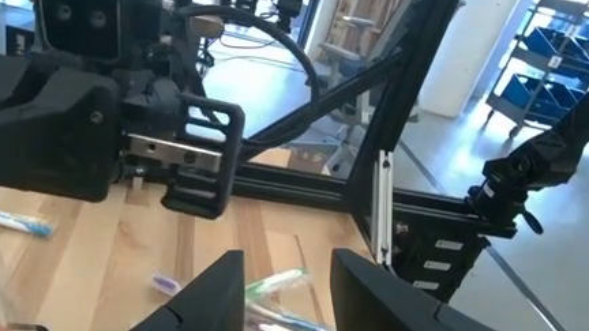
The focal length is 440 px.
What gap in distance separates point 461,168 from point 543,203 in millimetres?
637

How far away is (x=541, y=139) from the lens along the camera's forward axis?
66.2cm

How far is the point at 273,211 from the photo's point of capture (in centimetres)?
60.1

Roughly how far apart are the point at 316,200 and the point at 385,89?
180mm

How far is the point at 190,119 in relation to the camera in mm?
216

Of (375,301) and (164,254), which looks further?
(164,254)

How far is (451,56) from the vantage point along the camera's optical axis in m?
4.059

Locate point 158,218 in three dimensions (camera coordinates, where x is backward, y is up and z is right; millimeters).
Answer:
(-512, -63, -162)

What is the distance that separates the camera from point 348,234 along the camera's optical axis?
23.88 inches

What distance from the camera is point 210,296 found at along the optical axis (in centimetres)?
7.5

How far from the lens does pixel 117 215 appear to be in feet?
1.622

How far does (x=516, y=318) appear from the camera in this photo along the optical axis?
6.635ft

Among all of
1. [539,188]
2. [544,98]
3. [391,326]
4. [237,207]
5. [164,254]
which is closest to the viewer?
[391,326]

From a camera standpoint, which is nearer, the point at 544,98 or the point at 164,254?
the point at 164,254

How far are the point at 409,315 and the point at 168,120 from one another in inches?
6.73

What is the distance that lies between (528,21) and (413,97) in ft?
13.430

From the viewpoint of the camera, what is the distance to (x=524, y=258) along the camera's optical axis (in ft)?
8.369

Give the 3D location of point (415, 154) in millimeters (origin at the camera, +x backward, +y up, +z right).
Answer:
(-3356, 75, 875)

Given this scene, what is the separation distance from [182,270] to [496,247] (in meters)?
2.488

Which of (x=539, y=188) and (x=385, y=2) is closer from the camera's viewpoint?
(x=539, y=188)

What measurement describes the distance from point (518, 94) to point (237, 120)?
447.9 cm

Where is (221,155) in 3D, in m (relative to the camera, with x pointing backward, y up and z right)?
(-0.208, 0.004, -0.035)

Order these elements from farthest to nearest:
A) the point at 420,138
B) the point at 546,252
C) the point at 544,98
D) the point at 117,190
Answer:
1. the point at 544,98
2. the point at 420,138
3. the point at 546,252
4. the point at 117,190
